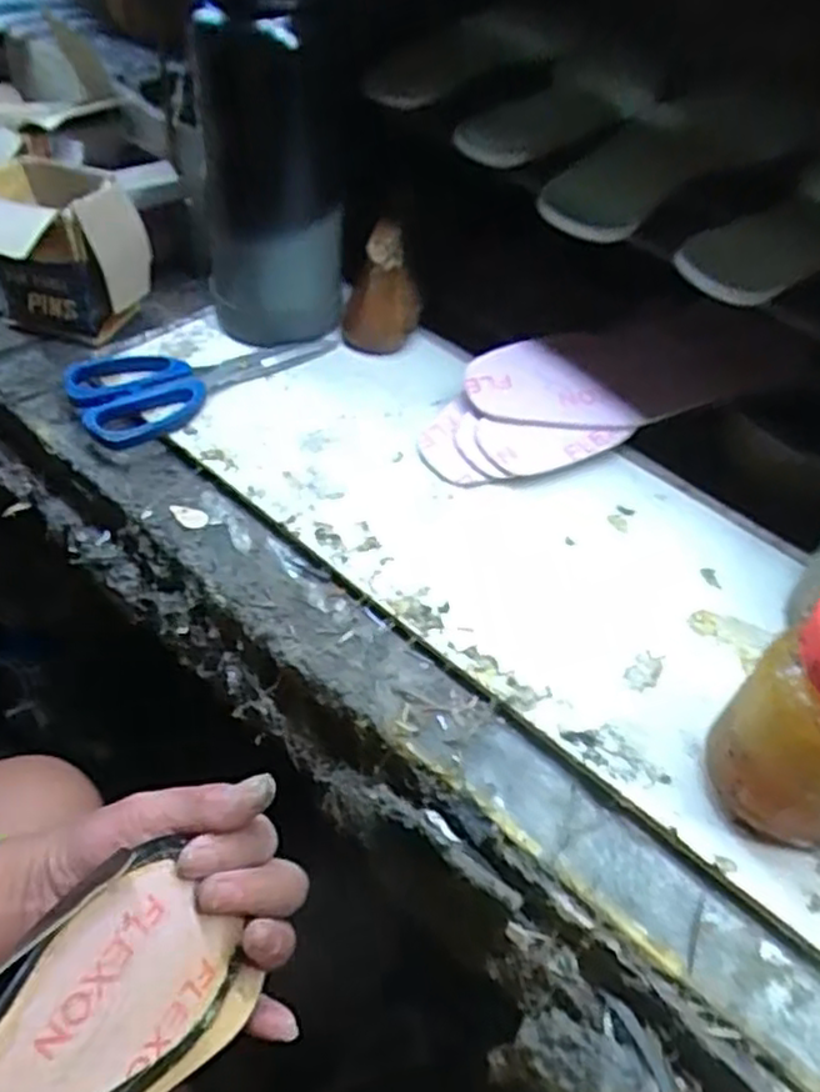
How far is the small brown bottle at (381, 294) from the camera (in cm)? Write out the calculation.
Endpoints: (398, 222), (356, 350)
Real size ≈ 9.5 cm
Size in the image = sqrt((398 - 356)^2 + (350 - 222)^2) = 135 px
Focal length ≈ 820 px
Depth = focal length * real size / size in the image = 820 * 9.5 / 135 = 57.7 cm
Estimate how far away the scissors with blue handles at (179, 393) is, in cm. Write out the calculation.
Endpoints: (63, 380), (336, 347)
Real size ≈ 18.5 cm
Size in the image = sqrt((336 - 63)^2 + (380 - 347)^2) = 275 px
Depth = focal length * real size / size in the image = 820 * 18.5 / 275 = 55.2 cm
